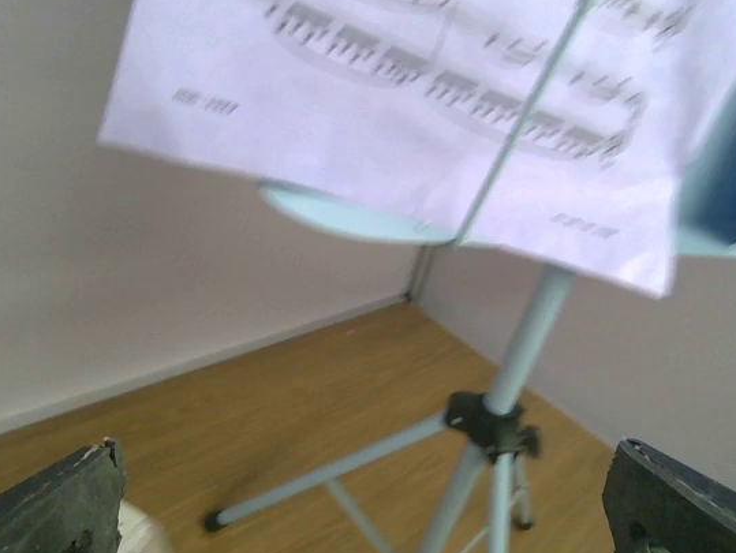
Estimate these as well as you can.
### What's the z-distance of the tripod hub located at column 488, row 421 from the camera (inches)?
Looks like 14.8 in.

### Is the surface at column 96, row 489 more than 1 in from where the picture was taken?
yep

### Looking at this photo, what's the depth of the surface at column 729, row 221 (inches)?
It's about 10.6 in away.

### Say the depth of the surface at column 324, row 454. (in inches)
The surface at column 324, row 454 sits about 26.0 in away.

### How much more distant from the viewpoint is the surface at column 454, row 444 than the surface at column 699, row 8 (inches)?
Close to 21.0 in.

